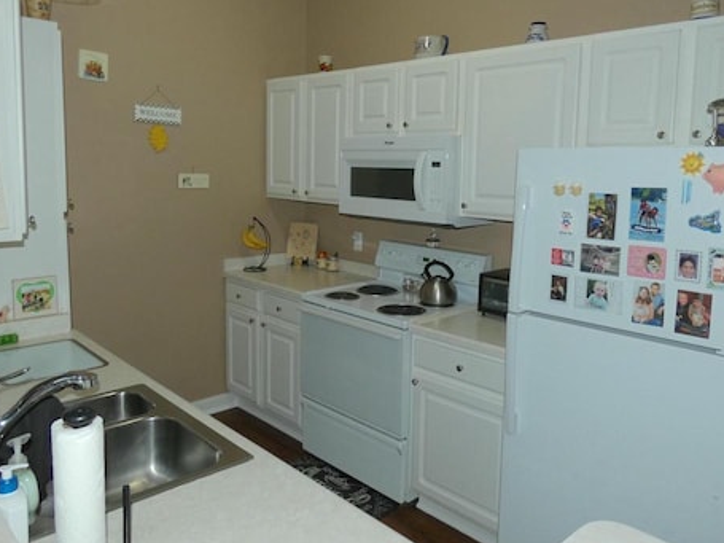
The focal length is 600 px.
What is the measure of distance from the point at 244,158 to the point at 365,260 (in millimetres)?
1005

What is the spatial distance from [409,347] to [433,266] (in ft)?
2.32

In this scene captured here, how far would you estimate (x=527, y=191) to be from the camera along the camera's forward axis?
78.8 inches

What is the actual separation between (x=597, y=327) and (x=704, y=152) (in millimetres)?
600

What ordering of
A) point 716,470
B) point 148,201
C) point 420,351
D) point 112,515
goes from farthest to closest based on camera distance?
point 148,201
point 420,351
point 716,470
point 112,515

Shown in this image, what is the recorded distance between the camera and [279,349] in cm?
350

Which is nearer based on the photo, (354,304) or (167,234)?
(354,304)

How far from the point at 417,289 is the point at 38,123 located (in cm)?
197

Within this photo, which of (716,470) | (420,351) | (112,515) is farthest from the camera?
(420,351)

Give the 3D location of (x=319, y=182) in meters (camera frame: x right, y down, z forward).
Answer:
(-0.25, -0.53, 3.54)

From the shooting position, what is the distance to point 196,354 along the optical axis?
150 inches

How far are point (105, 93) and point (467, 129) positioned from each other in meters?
1.93

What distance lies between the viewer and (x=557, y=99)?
2.40m

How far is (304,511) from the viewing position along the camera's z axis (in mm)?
1216

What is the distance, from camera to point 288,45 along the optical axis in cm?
392

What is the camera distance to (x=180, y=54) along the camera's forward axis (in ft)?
11.3

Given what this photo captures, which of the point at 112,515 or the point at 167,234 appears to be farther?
the point at 167,234

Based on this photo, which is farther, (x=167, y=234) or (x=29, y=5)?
(x=167, y=234)

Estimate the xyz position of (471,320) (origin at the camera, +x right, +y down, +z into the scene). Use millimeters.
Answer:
(502, 222, 2760)

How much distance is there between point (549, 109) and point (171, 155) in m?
2.16

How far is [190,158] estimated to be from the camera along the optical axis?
357 centimetres

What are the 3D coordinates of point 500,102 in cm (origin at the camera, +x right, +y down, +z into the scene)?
(61, -74, 259)

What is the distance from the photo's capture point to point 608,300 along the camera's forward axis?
184 centimetres
